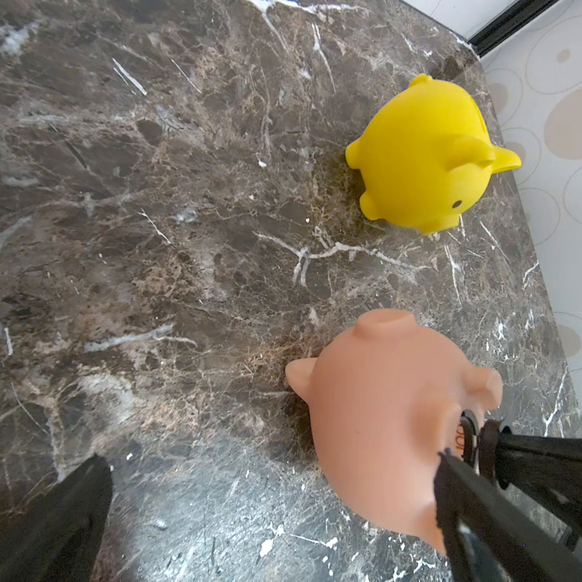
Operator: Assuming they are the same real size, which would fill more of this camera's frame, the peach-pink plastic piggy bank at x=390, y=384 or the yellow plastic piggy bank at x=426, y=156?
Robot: The peach-pink plastic piggy bank
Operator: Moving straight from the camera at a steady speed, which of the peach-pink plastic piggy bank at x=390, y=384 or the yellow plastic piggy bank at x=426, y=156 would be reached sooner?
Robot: The peach-pink plastic piggy bank
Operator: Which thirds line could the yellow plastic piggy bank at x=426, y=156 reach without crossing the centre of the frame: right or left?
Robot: Right
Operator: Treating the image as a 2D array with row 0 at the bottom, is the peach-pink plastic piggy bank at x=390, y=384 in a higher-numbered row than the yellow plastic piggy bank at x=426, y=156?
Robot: No
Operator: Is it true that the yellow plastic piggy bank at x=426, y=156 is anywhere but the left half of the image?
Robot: Yes
